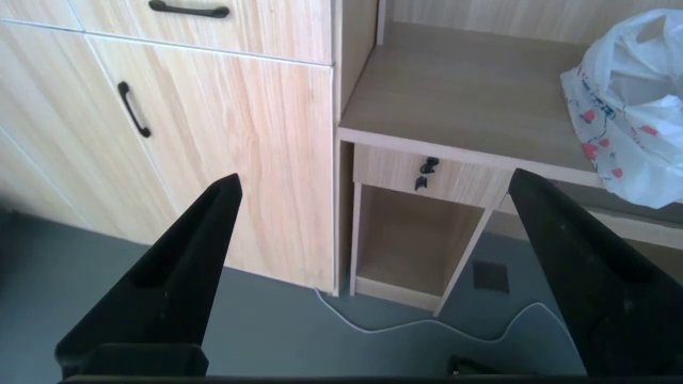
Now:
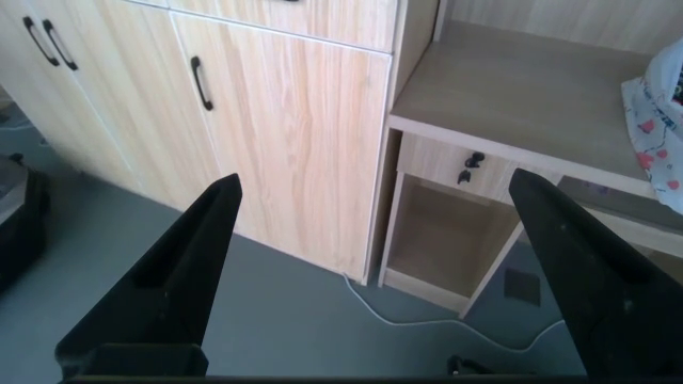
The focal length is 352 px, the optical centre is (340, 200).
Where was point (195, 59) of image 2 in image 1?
[123, 84]
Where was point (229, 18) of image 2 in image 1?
[154, 39]
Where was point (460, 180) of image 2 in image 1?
[417, 186]
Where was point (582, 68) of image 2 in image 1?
[523, 62]
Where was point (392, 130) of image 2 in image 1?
[343, 142]
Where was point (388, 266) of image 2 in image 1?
[358, 274]
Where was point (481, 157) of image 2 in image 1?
[436, 162]
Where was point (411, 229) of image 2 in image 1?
[377, 234]
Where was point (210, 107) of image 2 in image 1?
[148, 133]
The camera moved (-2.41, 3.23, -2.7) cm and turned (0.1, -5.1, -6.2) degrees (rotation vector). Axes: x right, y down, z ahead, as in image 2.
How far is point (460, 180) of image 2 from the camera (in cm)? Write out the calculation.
Match in image 1: (417, 186)
Lens distortion: small
Without the rotation = (417, 186) rotated by (-0.1, 5.1, 6.2) degrees = (452, 197)
Shift in y = 197 - 180 = 17 px
Pixels from centre = 197 - 200 = -3 px
Depth = (focal length * move down - pixels from centre * move ahead) / shift = (352 * 3.23 - (-3) * (-2.7)) / 17 = (1136.96 - 8.1) / 17 = 1128.86 / 17 = 66.4 cm
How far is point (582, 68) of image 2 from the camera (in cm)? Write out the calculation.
Match in image 1: (523, 62)
Lens distortion: small
Without the rotation = (523, 62) rotated by (-0.1, 5.1, 6.2) degrees = (580, 79)
Shift in y = 79 - 68 = 11 px
Pixels from centre = 79 - 200 = -121 px
Depth = (focal length * move down - pixels from centre * move ahead) / shift = (352 * 3.23 - (-121) * (-2.7)) / 11 = (1136.96 - 326.7) / 11 = 810.26 / 11 = 73.7 cm
